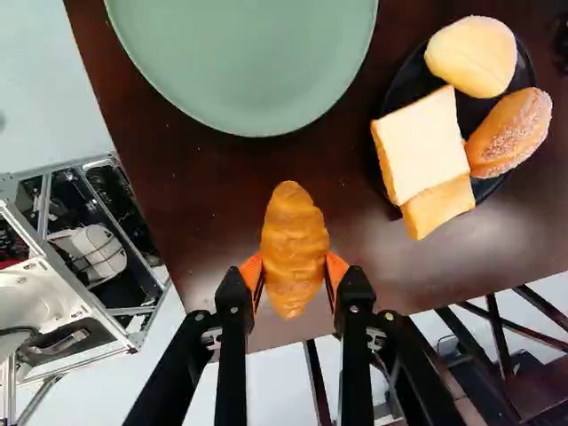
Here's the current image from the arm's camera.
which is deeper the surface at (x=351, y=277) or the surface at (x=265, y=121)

the surface at (x=265, y=121)

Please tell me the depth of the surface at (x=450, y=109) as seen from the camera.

9.8 in

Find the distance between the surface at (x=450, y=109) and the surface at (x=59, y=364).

44.2 in

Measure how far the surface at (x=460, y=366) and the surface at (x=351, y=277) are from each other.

96.6 in

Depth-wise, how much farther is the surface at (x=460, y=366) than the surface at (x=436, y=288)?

53.0 in

